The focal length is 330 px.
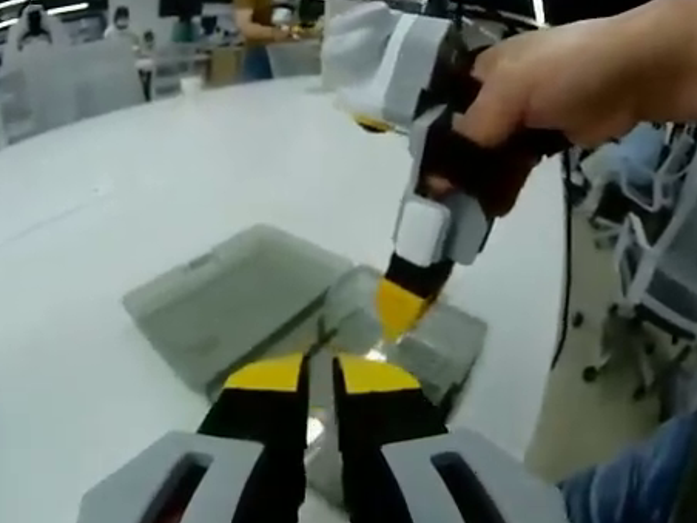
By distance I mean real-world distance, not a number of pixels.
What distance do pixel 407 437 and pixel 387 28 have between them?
0.181 m

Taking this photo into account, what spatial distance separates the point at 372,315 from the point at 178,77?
119.10 inches

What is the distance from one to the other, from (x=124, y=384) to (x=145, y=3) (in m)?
5.187

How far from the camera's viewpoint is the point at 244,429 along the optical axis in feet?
0.229

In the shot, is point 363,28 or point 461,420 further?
point 461,420

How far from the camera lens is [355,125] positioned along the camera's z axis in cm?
74.2

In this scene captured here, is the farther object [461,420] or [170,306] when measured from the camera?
[170,306]

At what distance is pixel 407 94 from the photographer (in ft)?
0.465

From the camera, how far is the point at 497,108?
0.123m

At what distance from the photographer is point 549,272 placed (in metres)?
0.367

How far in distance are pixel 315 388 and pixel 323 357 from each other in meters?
0.029

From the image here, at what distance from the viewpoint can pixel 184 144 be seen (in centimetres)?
55.9

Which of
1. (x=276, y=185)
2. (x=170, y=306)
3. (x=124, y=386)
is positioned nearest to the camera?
(x=124, y=386)

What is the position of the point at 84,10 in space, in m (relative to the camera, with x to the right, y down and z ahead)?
(-3.603, -3.321, 2.318)

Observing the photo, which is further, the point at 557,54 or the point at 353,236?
the point at 353,236

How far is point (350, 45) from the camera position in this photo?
0.145m

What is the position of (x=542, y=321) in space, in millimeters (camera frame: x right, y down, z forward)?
(204, 70, 299)

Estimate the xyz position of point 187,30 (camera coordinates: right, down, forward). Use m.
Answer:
(-1.759, -2.521, 2.627)

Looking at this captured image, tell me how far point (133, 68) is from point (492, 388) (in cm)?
137.7

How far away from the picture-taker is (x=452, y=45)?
13.7 centimetres

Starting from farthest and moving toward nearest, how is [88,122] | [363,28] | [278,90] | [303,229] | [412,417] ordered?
[278,90]
[88,122]
[303,229]
[363,28]
[412,417]

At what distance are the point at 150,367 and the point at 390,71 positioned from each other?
259 millimetres

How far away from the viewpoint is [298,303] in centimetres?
27.0
